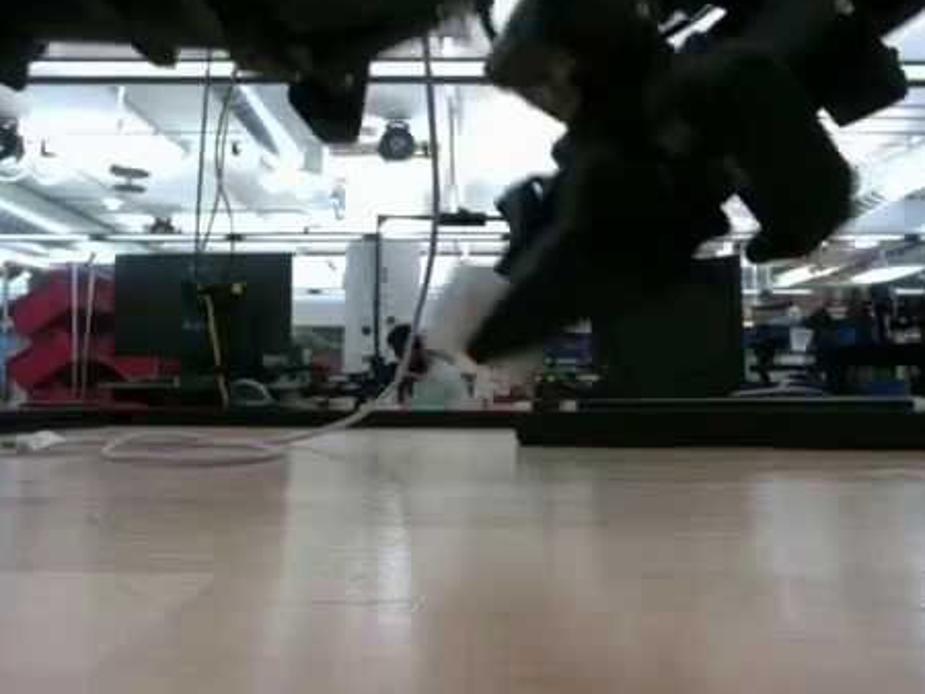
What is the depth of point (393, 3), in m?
0.244
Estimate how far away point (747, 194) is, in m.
0.210
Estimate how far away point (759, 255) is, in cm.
19.7
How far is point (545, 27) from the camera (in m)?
0.229
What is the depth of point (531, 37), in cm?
23.8
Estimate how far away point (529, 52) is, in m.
0.247
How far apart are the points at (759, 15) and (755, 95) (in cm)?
11.2
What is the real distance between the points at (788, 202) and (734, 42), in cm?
4.3
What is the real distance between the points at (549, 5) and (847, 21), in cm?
12.2
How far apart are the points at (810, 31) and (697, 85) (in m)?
0.122
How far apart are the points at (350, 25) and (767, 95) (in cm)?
16.5
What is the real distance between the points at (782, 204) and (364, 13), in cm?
16.3
